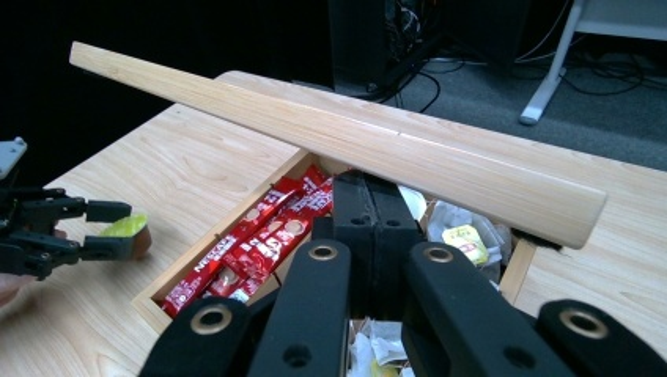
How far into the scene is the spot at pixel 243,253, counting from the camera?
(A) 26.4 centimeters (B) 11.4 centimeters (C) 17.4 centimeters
A
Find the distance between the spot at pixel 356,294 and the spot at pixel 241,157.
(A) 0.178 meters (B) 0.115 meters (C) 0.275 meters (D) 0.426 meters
D
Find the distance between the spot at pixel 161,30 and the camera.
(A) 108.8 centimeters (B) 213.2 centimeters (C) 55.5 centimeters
A
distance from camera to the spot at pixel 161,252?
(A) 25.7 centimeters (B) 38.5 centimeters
B
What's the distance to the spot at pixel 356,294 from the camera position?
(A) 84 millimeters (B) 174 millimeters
A
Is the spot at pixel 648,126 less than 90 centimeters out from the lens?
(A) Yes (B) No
B
